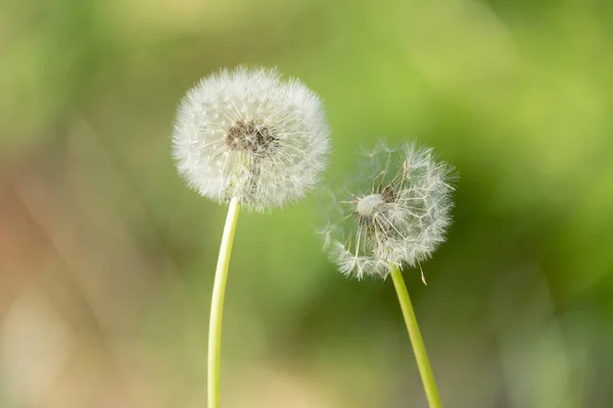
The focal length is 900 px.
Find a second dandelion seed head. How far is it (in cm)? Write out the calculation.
Location: (392, 213)
Edge pixels: (344, 273), (435, 160)
Span in the image = sqrt((435 - 344)**2 + (273 - 160)**2) = 145 px
Physical span ~ 4.2 cm
Distance = focal length * physical span / span in the image = 900 * 4.2 / 145 = 26.1 cm
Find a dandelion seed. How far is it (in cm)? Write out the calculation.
Location: (250, 139)
Edge pixels: (175, 129), (328, 147)
Span in the image = sqrt((328 - 175)**2 + (147 - 129)**2) = 154 px
Physical span ~ 4.4 cm
Distance = focal length * physical span / span in the image = 900 * 4.4 / 154 = 25.7 cm
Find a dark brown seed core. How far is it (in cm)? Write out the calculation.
Location: (251, 138)
Edge pixels: (226, 134), (278, 143)
Span in the image = sqrt((278 - 226)**2 + (143 - 134)**2) = 53 px
Physical span ~ 1.5 cm
Distance = focal length * physical span / span in the image = 900 * 1.5 / 53 = 25.5 cm
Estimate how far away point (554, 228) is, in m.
0.304
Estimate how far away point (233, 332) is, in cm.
33.8
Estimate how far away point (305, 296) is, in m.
0.330
